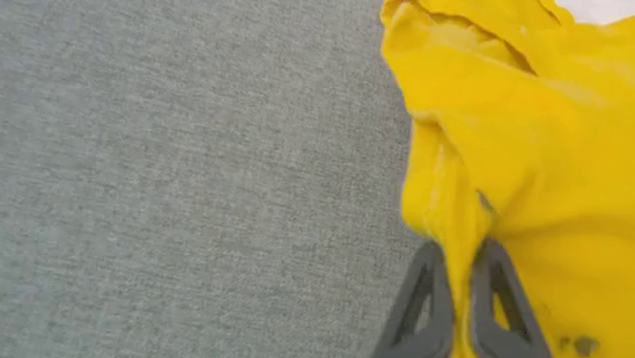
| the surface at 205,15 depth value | 21 cm |
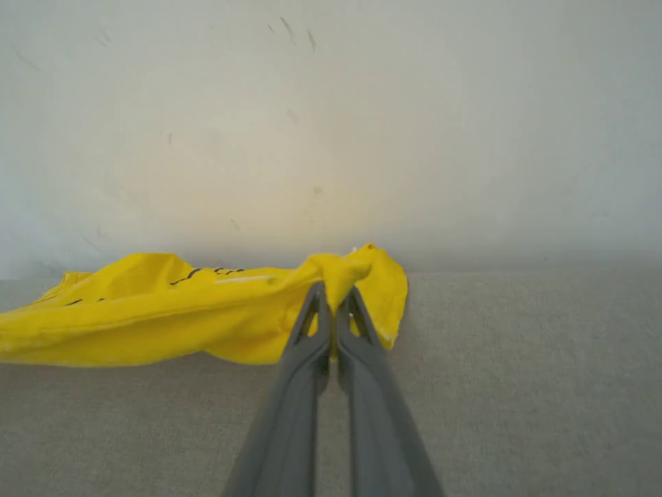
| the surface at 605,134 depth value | 30 cm |
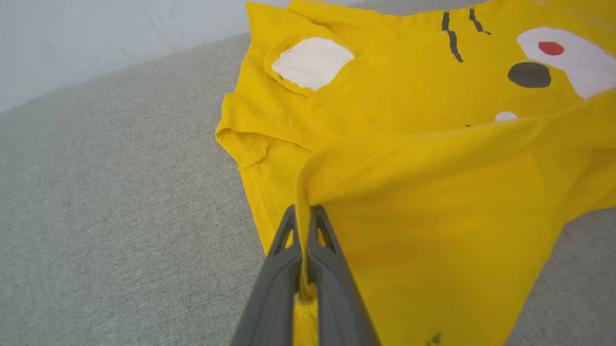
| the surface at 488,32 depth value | 24 cm |
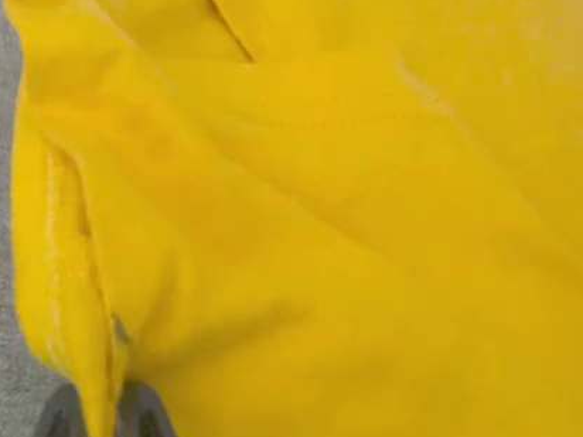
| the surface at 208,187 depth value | 12 cm |
